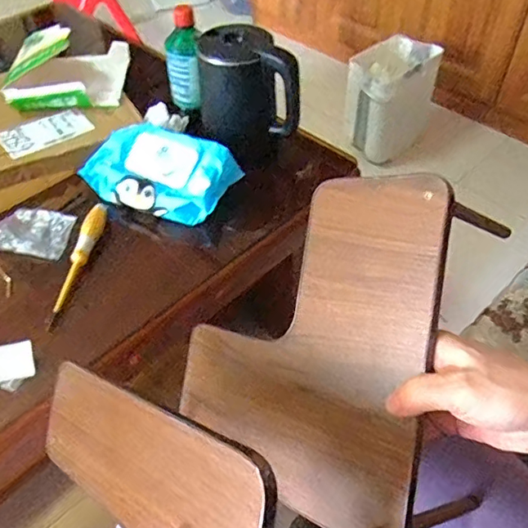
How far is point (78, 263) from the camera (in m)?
0.663
